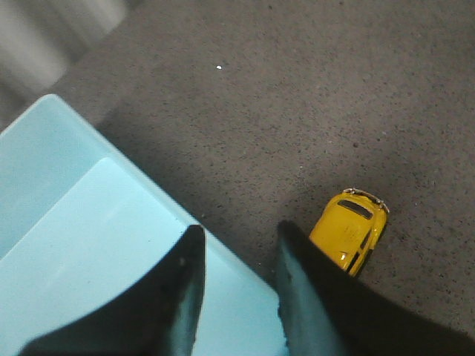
**Question:** Determine if the end effector, advanced 4 inches along its pointing direction, would still be short of the yellow beetle.
[A] Yes
[B] No
**Answer:** A

**Question:** Which way to the yellow beetle from the tool tip, left or right?
[A] right
[B] left
**Answer:** A

